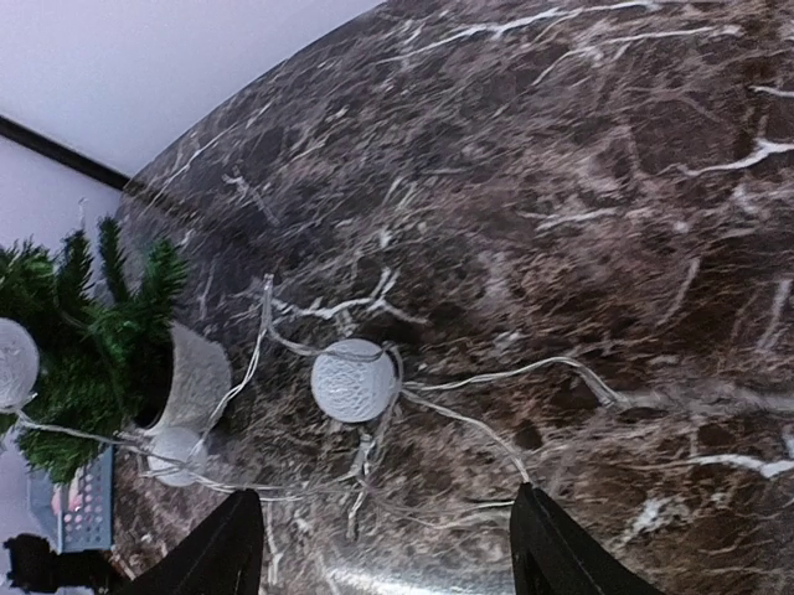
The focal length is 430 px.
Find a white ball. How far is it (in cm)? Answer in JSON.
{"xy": [354, 391], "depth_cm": 23.7}
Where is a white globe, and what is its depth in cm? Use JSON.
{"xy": [17, 346], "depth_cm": 17.2}
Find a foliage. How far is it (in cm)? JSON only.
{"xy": [103, 352], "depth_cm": 25.1}
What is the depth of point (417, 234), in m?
0.29
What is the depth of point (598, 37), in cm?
24.5
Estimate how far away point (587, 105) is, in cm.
23.9
